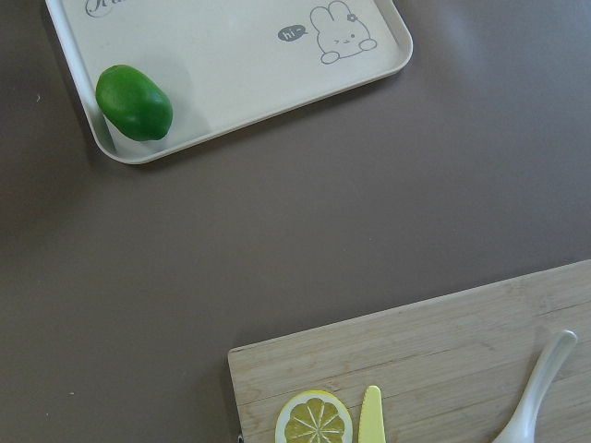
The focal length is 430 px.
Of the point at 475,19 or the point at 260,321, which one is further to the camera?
the point at 475,19

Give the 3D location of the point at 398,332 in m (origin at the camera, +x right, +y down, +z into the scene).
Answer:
(0.083, 0.088, 0.348)

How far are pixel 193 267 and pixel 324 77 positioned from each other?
8.38 inches

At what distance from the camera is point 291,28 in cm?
41.7

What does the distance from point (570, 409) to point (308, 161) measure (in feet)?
0.980

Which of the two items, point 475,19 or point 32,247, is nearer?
point 32,247

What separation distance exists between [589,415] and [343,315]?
0.216 meters

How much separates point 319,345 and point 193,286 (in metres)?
0.113

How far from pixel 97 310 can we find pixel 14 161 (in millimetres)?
148

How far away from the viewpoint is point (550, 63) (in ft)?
1.430

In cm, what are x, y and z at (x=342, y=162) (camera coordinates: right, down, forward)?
(4.2, -5.6, 39.0)

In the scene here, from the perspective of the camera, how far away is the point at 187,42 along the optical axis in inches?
15.86

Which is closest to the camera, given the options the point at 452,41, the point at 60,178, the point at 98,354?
the point at 98,354

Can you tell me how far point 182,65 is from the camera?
0.397m

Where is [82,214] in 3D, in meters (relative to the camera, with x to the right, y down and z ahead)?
(-0.178, -0.008, 0.357)

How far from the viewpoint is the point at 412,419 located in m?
0.332

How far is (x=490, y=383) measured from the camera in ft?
1.135

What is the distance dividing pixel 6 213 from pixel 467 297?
0.389 metres

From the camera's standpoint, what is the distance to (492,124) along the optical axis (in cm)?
41.3

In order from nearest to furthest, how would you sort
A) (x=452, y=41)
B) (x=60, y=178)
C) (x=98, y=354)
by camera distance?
(x=98, y=354) < (x=60, y=178) < (x=452, y=41)

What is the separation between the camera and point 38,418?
0.318 m

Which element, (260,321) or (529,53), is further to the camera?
(529,53)

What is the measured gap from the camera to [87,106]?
0.370m
